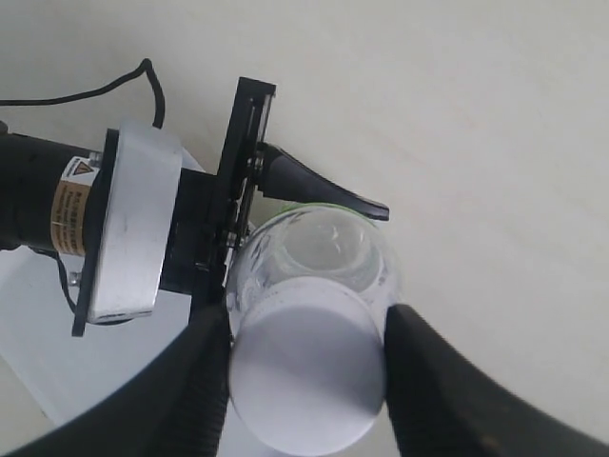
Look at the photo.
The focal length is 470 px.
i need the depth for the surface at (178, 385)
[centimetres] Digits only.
7.9
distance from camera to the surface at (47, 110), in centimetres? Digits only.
37.7
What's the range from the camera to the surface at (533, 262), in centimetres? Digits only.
34.5
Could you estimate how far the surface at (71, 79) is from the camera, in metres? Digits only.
0.377
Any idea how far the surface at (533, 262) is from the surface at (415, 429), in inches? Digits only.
12.5
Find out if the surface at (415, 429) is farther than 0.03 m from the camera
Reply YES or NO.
YES
